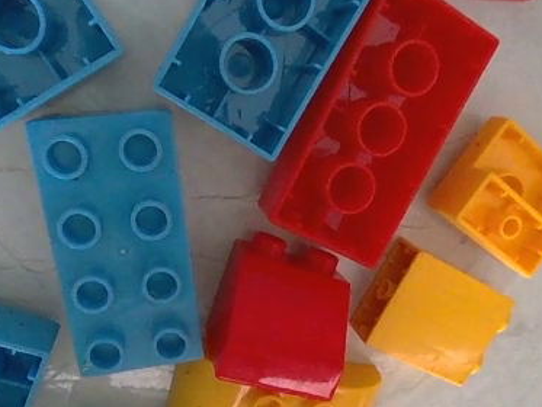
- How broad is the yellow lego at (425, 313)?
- 4 centimetres
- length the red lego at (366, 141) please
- 6 centimetres
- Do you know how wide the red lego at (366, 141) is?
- 3 centimetres
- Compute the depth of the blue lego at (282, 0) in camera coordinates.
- 13 centimetres
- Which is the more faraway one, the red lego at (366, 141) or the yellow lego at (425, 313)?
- the yellow lego
